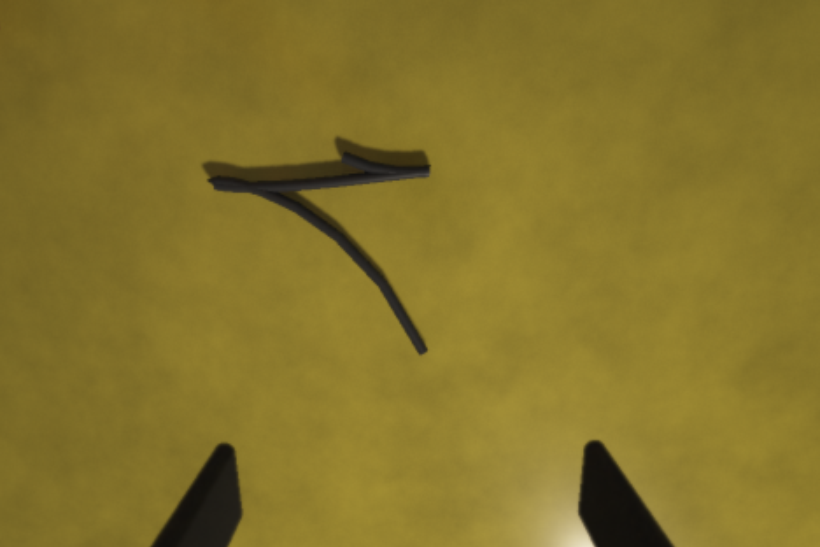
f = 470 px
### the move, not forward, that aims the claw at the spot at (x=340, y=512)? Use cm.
Move the gripper 4.6 cm to the left and 18.6 cm down.

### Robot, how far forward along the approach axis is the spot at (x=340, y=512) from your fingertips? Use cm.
The spot at (x=340, y=512) is 20.3 cm ahead.

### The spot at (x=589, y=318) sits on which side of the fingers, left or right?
From what I can see, right.

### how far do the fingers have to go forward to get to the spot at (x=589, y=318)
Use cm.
19.7 cm ahead.

